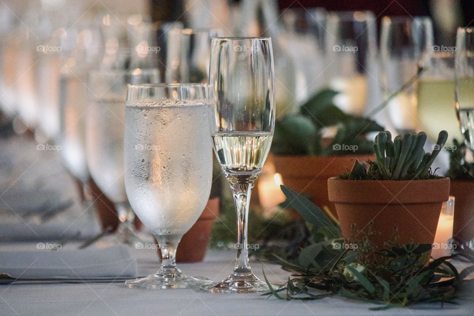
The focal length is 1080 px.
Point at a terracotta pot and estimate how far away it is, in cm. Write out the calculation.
Pixel: (389, 207)
Edge pixels: (329, 199), (440, 210)
Span in pixels = √((440 − 329)² + (210 − 199)²) = 112 px
Physical span ≈ 9.3 cm
Distance = focal length × physical span ÷ span in pixels = 1080 × 9.3 ÷ 112 = 89.7 cm
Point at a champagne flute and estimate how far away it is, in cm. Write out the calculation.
Pixel: (242, 134)
Edge pixels: (240, 292), (242, 37)
Span in pixels = √((242 − 240)² + (292 − 37)²) = 255 px
Physical span ≈ 21.5 cm
Distance = focal length × physical span ÷ span in pixels = 1080 × 21.5 ÷ 255 = 91.1 cm
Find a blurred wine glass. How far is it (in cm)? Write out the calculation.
Pixel: (112, 138)
Edge pixels: (110, 69), (119, 240)
Span in pixels = √((119 − 110)² + (240 − 69)²) = 171 px
Physical span ≈ 19.7 cm
Distance = focal length × physical span ÷ span in pixels = 1080 × 19.7 ÷ 171 = 124.4 cm
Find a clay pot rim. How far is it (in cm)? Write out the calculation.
Pixel: (389, 186)
Edge pixels: (328, 191), (449, 190)
Span in pixels = √((449 − 328)² + (191 − 190)²) = 121 px
Physical span ≈ 10.0 cm
Distance = focal length × physical span ÷ span in pixels = 1080 × 10.0 ÷ 121 = 89.3 cm
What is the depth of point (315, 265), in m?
0.90
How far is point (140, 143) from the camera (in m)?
0.95
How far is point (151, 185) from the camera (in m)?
0.95
